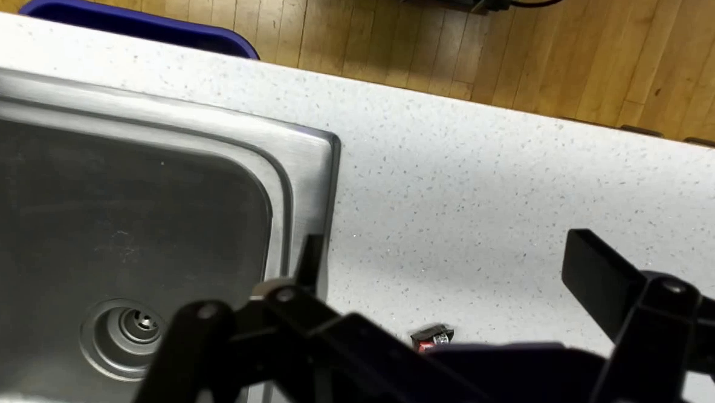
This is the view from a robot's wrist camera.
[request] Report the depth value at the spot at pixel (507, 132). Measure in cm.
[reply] 34.5 centimetres
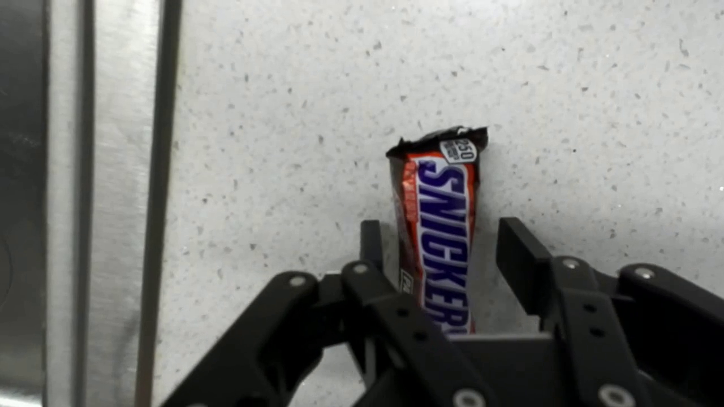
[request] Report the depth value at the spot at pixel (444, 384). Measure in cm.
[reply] 7.2 centimetres
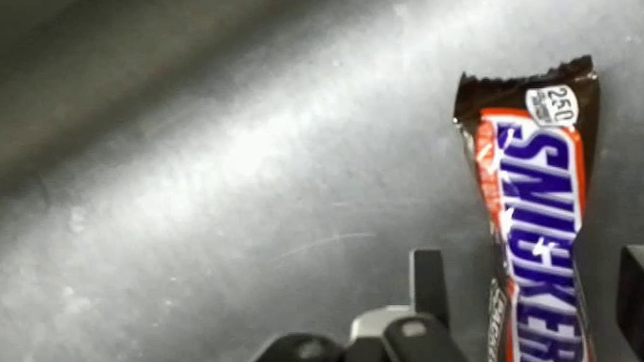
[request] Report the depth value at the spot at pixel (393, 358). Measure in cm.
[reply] 11.3 centimetres
